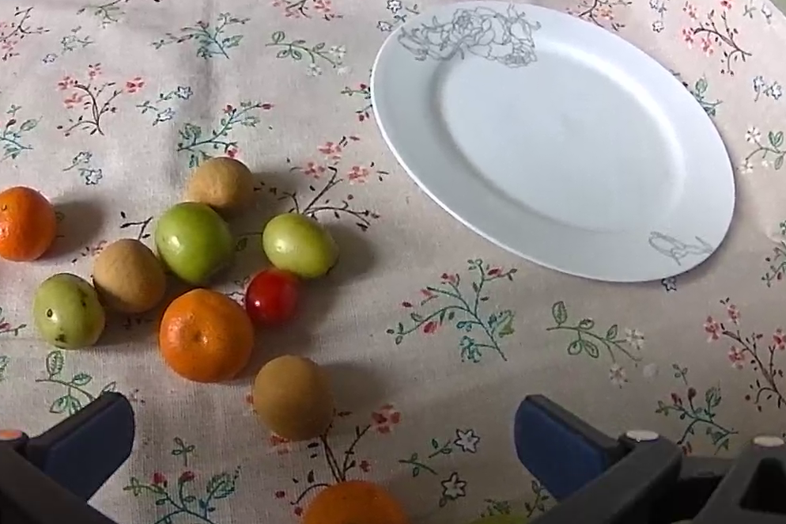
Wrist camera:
Side to side, the width of the red cherry tomato at column 272, row 294 is about 0.019 m.
The camera sees the red cherry tomato at column 272, row 294 at a depth of 0.213 m.
The scene depth at the green fruit at column 69, row 316 is 0.193 m.
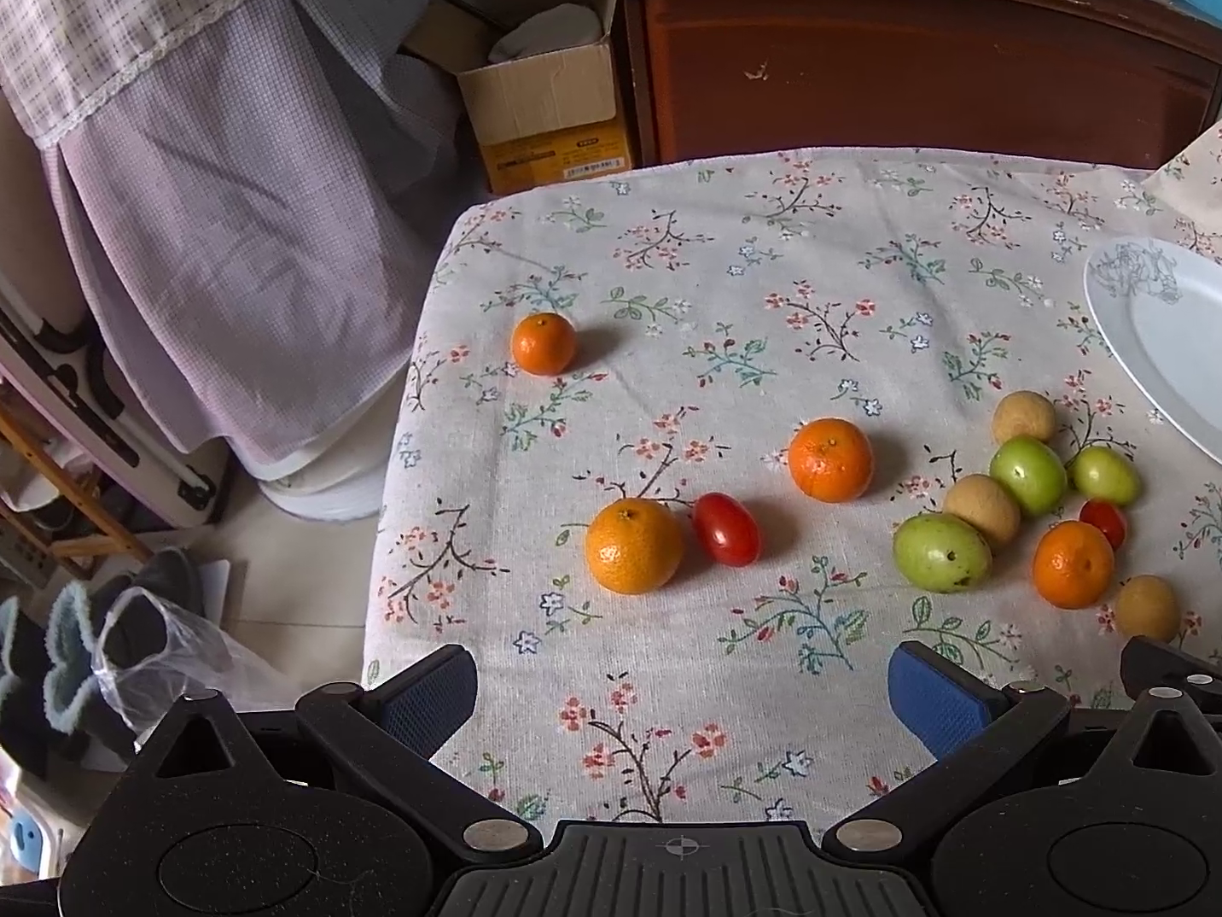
Side to side, the width of the tomato at column 727, row 532 is about 0.020 m.
The camera sees the tomato at column 727, row 532 at a depth of 0.222 m.
The scene depth at the white plate at column 1144, row 305 is 0.296 m.
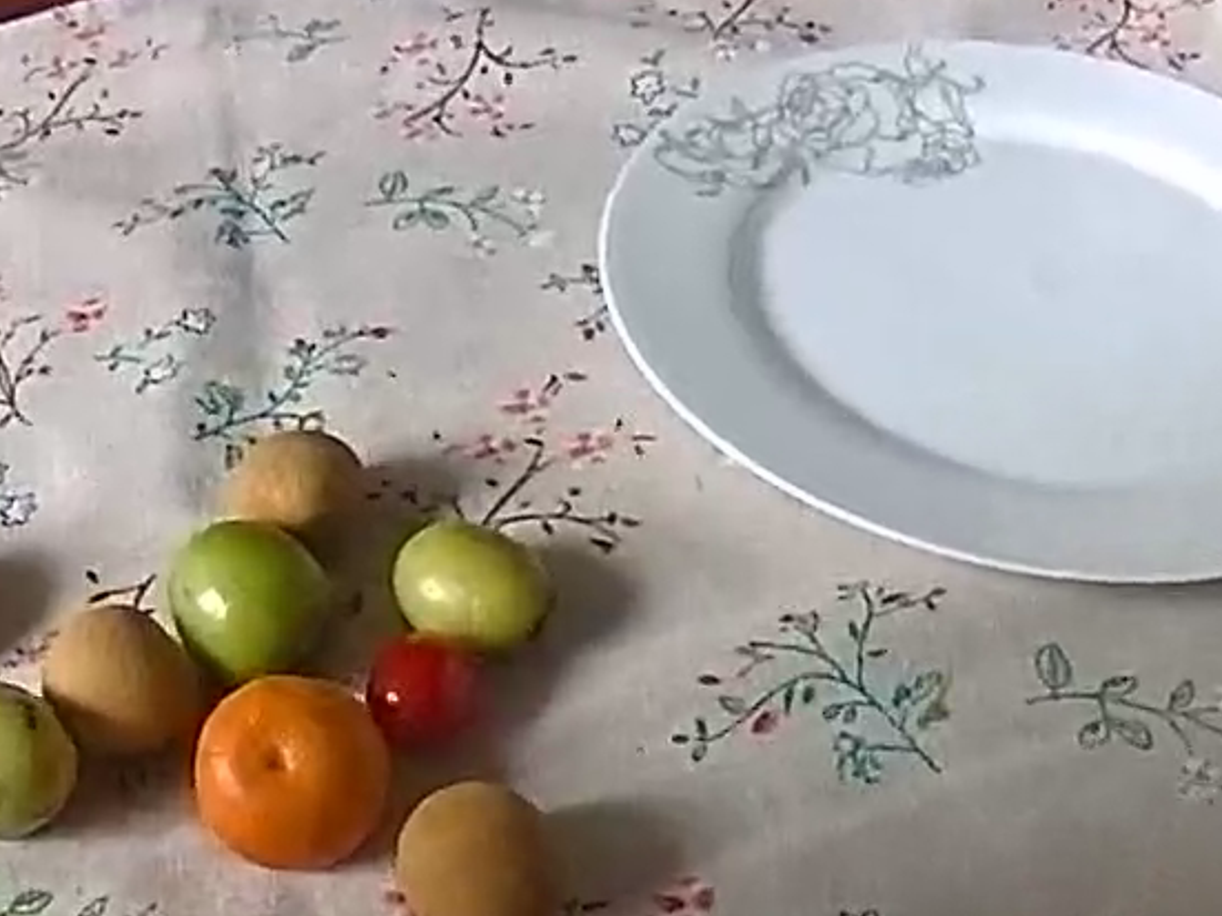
Side to side, the width of the orange at column 284, row 757 is about 0.033 m.
The camera sees the white plate at column 1012, row 307 at a depth of 0.375 m.
The scene depth at the orange at column 284, row 757 is 0.267 m.
